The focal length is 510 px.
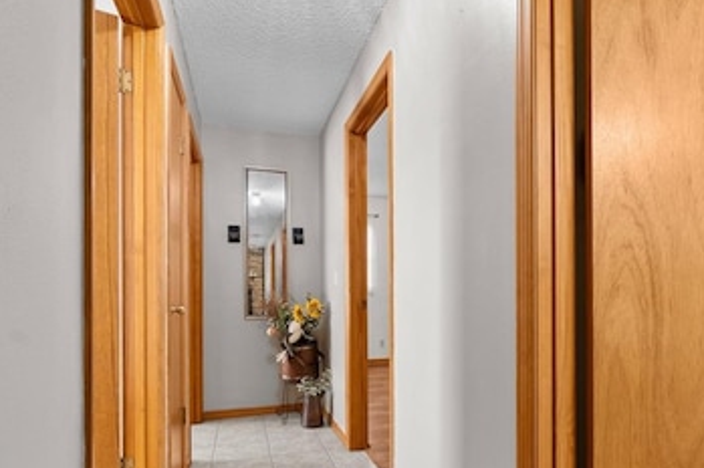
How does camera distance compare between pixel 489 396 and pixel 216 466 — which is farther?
pixel 216 466

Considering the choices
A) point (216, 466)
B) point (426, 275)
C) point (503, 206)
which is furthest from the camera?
point (216, 466)

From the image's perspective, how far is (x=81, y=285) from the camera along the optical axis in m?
1.09

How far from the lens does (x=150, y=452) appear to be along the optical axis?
6.49ft

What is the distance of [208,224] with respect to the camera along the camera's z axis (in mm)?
4401

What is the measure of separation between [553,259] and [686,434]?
54cm

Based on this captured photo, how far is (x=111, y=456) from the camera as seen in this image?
191 cm

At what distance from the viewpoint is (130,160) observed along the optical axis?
2147 mm

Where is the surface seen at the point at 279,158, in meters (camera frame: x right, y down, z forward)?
(-0.59, -0.62, 4.62)

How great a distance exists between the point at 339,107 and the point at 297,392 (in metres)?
2.18

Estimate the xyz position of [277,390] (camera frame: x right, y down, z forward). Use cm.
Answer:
(-61, 136, 431)

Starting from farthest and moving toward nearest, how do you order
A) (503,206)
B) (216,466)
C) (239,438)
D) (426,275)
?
1. (239,438)
2. (216,466)
3. (426,275)
4. (503,206)

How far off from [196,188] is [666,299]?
11.8 ft

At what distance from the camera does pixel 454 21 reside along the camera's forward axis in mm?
1753

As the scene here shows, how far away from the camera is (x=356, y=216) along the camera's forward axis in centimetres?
329

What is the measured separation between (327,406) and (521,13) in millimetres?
3250

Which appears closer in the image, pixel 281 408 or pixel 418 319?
pixel 418 319

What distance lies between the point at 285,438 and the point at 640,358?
9.49ft

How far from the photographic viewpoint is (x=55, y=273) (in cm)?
95

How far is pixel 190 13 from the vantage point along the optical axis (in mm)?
2826

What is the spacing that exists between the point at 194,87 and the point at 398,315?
237cm

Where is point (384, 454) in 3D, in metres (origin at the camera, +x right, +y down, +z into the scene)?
(0.21, 1.39, 3.01)

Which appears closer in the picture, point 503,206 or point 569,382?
point 569,382
